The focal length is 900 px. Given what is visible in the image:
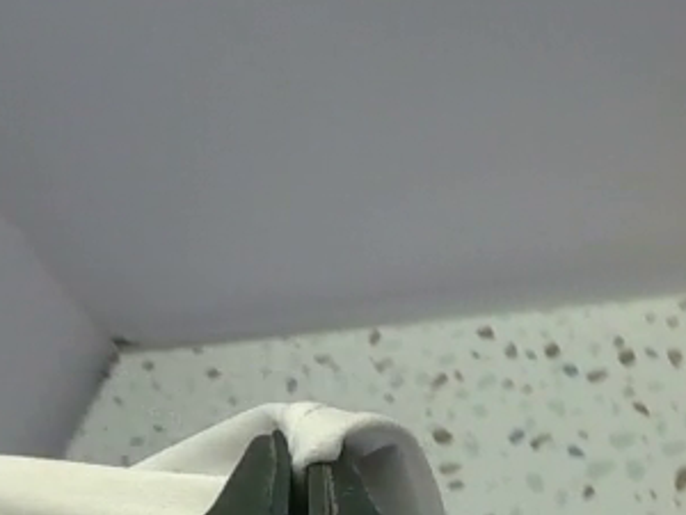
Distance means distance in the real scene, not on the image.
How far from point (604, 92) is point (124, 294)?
25.14 inches

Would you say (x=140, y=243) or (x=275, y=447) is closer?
(x=275, y=447)

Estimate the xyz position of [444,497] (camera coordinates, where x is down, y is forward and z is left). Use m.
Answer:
(0.207, 0.761, -0.087)

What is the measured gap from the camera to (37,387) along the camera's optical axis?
1.094 meters

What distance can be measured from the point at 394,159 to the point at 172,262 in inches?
13.02

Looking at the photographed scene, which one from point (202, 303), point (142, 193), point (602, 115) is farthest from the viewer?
point (202, 303)

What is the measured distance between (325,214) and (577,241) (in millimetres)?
247

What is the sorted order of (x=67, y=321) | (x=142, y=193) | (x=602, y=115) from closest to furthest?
(x=602, y=115)
(x=142, y=193)
(x=67, y=321)

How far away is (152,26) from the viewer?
819 millimetres

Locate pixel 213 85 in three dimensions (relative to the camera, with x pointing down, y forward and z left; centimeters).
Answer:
(-15.7, 84.6, 12.0)

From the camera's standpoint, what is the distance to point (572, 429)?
0.760 metres

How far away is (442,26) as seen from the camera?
73.9 centimetres

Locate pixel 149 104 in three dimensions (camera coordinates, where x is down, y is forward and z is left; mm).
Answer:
(-147, 885, 188)

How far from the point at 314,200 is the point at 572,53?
0.296m

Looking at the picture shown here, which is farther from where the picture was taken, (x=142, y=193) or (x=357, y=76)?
(x=142, y=193)

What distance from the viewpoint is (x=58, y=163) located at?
0.981 m

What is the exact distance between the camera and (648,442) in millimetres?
716

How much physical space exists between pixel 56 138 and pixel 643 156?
585 mm

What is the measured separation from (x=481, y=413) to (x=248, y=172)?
12.97 inches

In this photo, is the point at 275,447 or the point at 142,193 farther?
the point at 142,193

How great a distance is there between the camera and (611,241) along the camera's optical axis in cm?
84.0

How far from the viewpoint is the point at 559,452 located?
0.747 metres

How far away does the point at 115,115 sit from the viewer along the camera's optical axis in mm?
908
